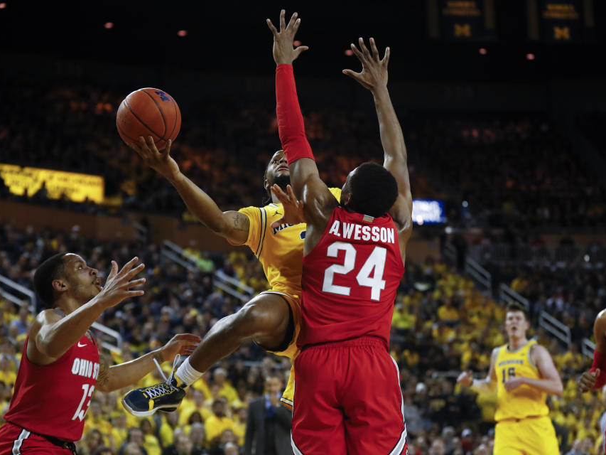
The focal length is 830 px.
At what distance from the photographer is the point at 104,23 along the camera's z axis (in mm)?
24913

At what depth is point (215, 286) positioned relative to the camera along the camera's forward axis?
17.5m

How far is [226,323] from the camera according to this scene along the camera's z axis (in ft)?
14.3

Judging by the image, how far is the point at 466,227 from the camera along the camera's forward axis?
25766mm

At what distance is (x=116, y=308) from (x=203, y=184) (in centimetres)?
895

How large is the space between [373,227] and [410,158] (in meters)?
25.1

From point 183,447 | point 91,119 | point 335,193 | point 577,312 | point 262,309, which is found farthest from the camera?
point 91,119

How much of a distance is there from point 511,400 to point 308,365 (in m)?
3.67

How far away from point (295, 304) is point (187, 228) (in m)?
17.7

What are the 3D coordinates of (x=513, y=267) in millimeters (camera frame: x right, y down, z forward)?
(5893, 1121, 23263)

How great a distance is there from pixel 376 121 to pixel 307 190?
83.6 ft

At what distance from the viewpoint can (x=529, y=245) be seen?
80.2 feet

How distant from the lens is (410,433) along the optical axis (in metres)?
13.0

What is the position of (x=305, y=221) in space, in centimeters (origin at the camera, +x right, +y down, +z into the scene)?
(1, -3, 438)

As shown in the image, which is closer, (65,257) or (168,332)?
(65,257)

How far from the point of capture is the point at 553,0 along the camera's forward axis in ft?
58.8

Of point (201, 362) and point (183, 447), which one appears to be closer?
point (201, 362)

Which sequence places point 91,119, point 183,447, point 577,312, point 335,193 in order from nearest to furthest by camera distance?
1. point 335,193
2. point 183,447
3. point 577,312
4. point 91,119

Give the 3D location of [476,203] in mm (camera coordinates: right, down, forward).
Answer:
(5664, -778, 27197)

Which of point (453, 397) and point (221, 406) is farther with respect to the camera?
point (453, 397)

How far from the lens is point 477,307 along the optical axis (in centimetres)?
2008

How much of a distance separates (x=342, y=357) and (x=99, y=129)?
837 inches

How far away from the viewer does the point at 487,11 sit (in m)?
18.0
